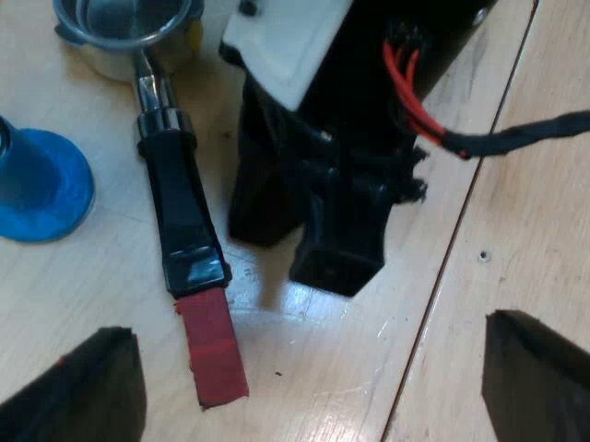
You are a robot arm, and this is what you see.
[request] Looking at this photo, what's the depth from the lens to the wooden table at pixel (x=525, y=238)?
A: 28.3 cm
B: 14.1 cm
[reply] A
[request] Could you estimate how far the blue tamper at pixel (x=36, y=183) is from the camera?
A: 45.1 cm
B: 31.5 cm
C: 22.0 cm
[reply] C
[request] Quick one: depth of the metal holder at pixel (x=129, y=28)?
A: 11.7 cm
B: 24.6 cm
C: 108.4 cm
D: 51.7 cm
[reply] B
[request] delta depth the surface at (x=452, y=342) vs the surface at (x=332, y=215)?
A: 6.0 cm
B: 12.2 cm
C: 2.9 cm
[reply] B
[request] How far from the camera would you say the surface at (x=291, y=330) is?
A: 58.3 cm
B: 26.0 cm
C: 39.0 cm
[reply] B
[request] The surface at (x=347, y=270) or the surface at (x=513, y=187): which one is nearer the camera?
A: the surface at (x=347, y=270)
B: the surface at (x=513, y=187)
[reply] A
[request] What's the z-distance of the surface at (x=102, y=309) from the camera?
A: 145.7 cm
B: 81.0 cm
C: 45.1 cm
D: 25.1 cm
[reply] D
